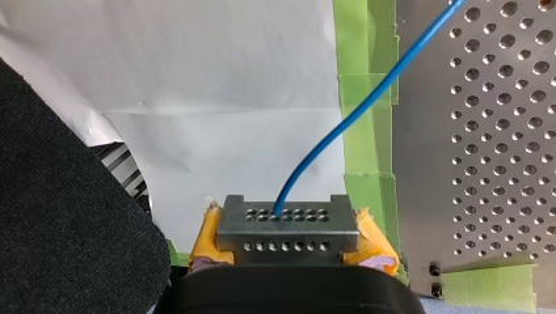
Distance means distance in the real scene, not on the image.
Question: From the spot at (158, 238), how far is the spot at (336, 97)? Roughly is fine.
Answer: Approximately 31 cm

Question: need distance the spot at (514, 143) to the spot at (25, 206)
Roughly is fine.
Answer: Approximately 44 cm

Question: Camera distance of the spot at (25, 206)? Roughly is fine.
Answer: Approximately 39 cm

Question: Compare the depth of the spot at (121, 272) and the spot at (514, 143). Which is farther?
Answer: The spot at (121, 272)

Question: How far is the spot at (158, 238) from me, looking through this camera? Roughly is fine.
Answer: Approximately 50 cm

Question: Is the spot at (46, 34) or the spot at (336, 97) the nearer one?
Answer: The spot at (336, 97)

